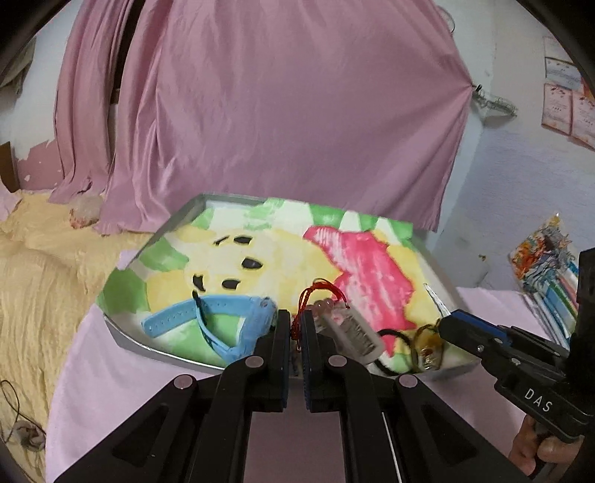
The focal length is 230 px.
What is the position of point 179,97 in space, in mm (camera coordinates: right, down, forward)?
(-416, -585, 599)

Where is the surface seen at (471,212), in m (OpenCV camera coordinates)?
(1.024, -0.268, 1.012)

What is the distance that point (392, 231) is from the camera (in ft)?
1.117

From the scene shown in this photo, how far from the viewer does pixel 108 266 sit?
50.3 centimetres

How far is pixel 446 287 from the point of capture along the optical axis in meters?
0.253

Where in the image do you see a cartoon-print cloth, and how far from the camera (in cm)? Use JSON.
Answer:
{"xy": [260, 253], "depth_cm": 26.9}

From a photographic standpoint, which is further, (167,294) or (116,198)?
(116,198)

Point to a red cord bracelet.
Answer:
[320, 297]

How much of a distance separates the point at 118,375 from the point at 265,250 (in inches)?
8.28

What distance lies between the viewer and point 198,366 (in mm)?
129

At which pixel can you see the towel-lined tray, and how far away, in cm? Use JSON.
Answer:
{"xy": [126, 334], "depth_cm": 11.6}

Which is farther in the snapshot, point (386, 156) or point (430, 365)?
point (386, 156)

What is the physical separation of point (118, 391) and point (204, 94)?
889 millimetres

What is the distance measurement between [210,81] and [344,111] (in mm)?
531

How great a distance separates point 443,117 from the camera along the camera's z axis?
0.747 meters

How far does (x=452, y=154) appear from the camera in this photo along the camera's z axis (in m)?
0.868

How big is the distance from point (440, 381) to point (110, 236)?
88.4 centimetres

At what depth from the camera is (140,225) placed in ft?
1.926

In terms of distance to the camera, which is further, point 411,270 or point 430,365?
point 411,270

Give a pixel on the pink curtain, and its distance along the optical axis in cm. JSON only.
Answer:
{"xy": [279, 112], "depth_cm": 72.9}

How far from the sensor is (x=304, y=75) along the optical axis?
66.0 centimetres

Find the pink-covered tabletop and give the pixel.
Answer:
(93, 372)
